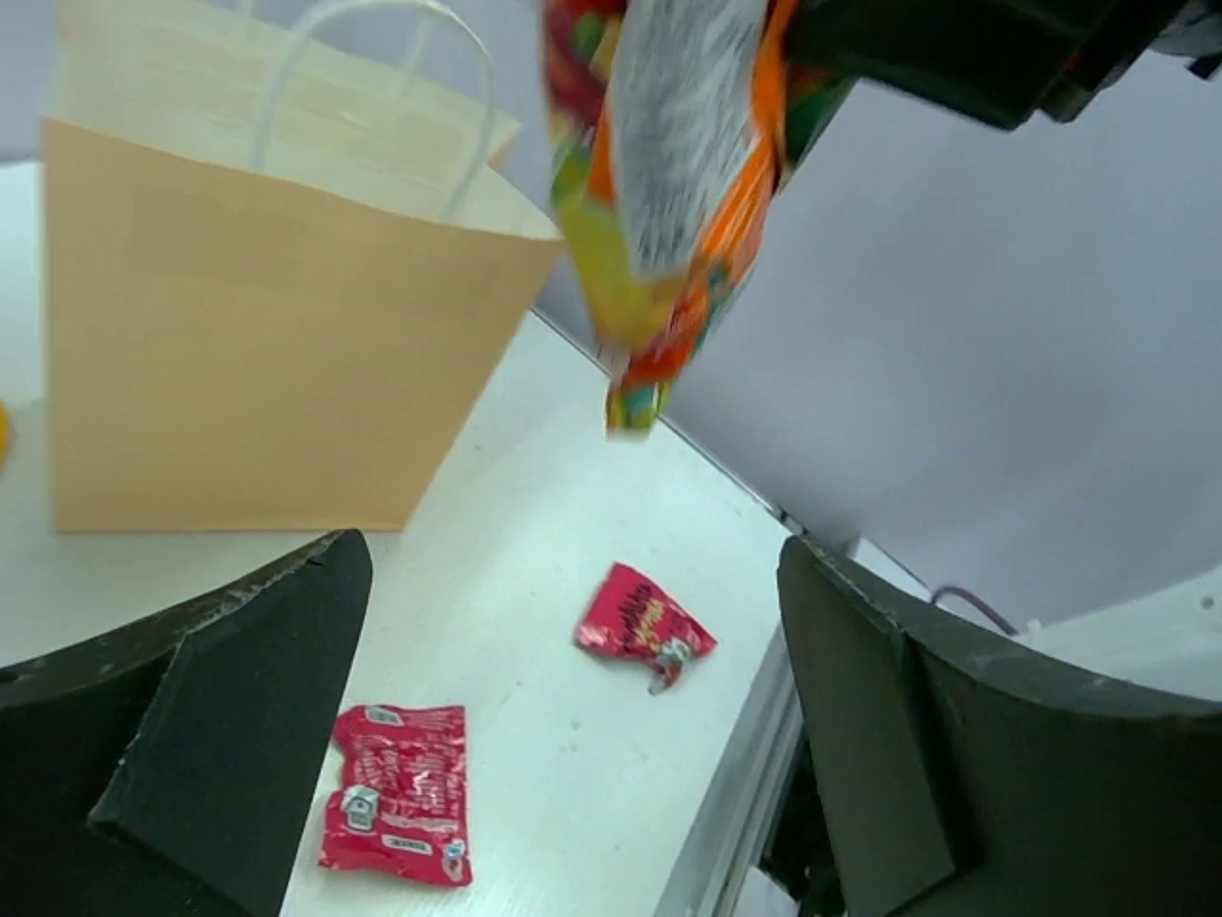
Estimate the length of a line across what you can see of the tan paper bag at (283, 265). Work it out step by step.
Real size: about 20.6 cm
Opposite edges: (46, 265), (552, 265)
Size in pixels = 552 - 46 = 506 px
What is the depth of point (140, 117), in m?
0.37
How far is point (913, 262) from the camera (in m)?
0.64
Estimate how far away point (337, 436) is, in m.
0.42
